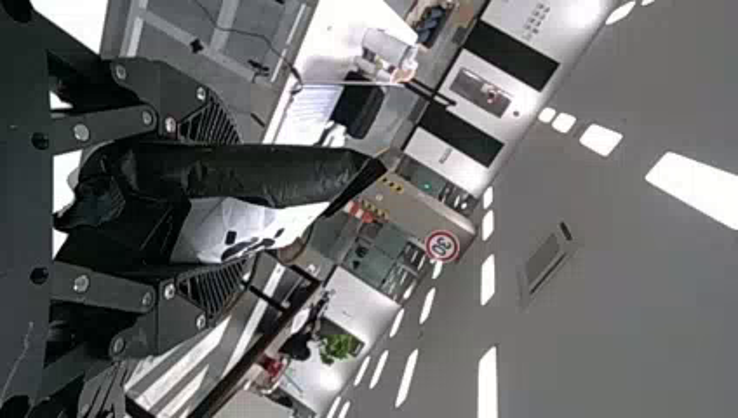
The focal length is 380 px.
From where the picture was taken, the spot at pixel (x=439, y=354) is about five hundred fifty-eight centimetres away.
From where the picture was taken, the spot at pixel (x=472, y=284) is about six hundred eight centimetres away.
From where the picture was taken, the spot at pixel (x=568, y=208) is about four hundred thirty-eight centimetres away.
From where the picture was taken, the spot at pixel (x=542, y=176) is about six hundred centimetres away.
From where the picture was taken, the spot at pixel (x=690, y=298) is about two hundred ten centimetres away.
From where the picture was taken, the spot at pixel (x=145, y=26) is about one hundred thirty-six centimetres away.
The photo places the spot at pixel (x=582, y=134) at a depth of five hundred thirty-eight centimetres.
